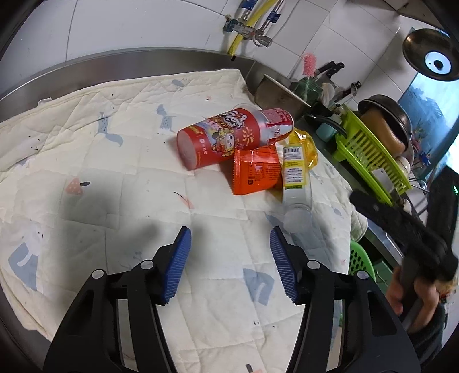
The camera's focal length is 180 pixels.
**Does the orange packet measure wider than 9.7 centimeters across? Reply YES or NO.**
NO.

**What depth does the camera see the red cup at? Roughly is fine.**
22 centimeters.

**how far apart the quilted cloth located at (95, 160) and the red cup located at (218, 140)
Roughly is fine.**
17 centimeters.

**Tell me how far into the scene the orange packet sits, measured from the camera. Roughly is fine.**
25 centimeters.

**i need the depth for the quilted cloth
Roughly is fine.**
18 centimeters.

